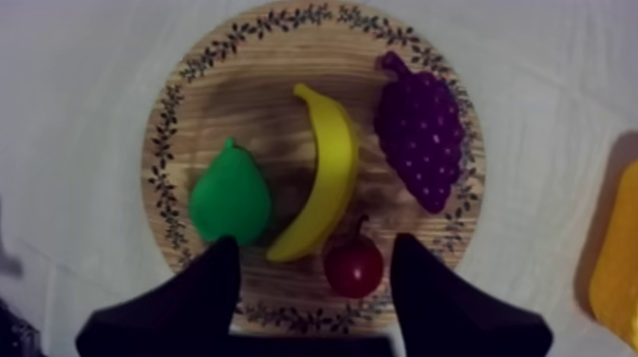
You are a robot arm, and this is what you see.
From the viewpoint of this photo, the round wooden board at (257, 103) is 12.4 in away.
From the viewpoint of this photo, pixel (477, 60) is 12.4 in away.
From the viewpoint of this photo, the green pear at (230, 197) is 10.6 in away.
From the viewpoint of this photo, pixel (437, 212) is 11.6 in away.
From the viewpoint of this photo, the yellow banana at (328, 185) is 11.1 in away.
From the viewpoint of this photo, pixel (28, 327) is 12.3 in away.
